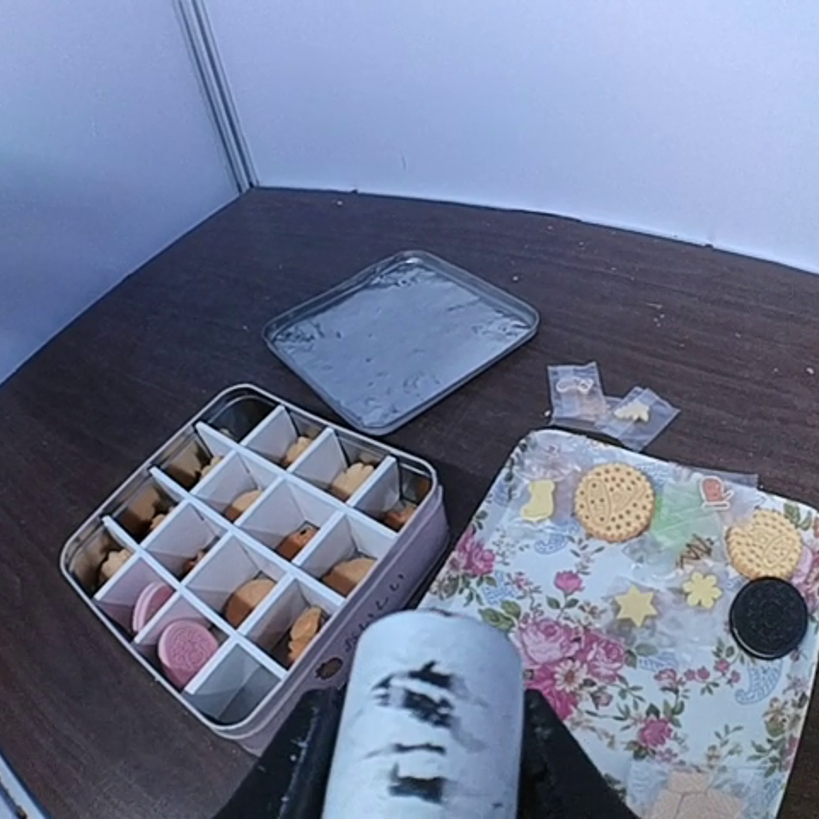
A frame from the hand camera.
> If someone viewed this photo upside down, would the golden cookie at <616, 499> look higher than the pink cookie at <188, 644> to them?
no
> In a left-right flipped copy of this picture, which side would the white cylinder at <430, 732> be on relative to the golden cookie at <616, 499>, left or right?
right
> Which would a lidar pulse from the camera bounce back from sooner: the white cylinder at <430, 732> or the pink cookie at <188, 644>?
the white cylinder
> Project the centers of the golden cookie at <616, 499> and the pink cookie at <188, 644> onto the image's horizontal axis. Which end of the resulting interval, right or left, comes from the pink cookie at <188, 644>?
left
